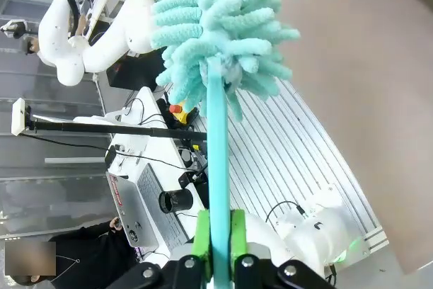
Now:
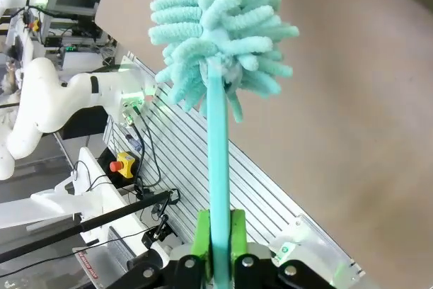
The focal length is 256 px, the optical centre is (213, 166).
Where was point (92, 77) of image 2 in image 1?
hidden
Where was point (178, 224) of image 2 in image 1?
hidden
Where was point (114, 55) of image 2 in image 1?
hidden
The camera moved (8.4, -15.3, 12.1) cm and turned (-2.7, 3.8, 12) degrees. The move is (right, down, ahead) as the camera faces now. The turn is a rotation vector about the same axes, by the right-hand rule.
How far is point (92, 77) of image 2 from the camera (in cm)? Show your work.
Match in image 1: hidden, so can't triangulate
Depth ≈ 69.8 cm
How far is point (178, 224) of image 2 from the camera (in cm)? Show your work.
Match in image 1: hidden, so can't triangulate
Depth ≈ 89.1 cm
